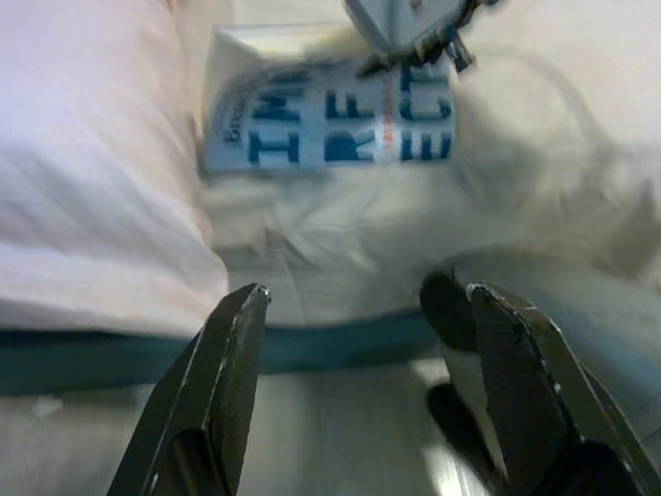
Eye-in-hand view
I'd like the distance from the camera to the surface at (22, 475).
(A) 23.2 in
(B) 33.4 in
(A)
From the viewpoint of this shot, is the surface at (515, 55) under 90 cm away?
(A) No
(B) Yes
(B)
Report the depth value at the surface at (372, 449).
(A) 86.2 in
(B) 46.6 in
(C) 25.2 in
(C)
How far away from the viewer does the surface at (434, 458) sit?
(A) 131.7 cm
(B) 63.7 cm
(B)
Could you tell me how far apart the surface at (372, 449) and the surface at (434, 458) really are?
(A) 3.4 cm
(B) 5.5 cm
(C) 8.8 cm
(C)
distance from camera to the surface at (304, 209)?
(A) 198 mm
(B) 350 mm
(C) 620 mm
(B)
